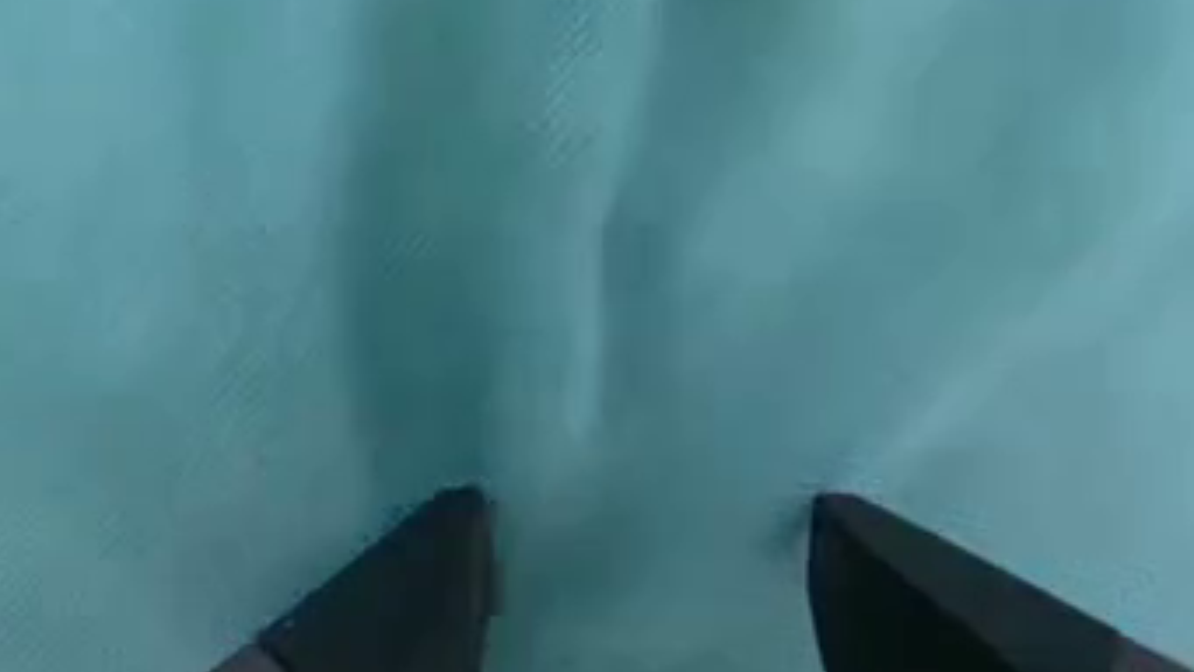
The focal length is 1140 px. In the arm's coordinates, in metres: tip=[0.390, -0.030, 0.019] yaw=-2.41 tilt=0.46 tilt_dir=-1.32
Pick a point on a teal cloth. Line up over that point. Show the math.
Teal cloth: at (169, 134)
Where the gripper would land: (630, 546)
Gap right in the picture ≈ -0.047 m
Gap up in the picture ≈ 0.042 m
Picture right, in the arm's axes = (cos(yaw), sin(yaw)) = (cos(-2.41), sin(-2.41)) = (-0.744, -0.668)
Picture up, in the arm's axes = (-sin(yaw), cos(yaw)) = (0.668, -0.744)
Move = gap right × picture right + gap up × picture up = -0.047 × (-0.744, -0.668) + 0.042 × (0.668, -0.744) = (0.063, 0.000) m
New position = tip + move = (0.390, -0.030) + (0.063, 0.000) = (0.453, -0.030) m
Distance to move = √(0.063² + 0.000²) = 0.063 m
Lined up to begin with (within 0.02 m)? 0.063 ≥ 0.02, so no
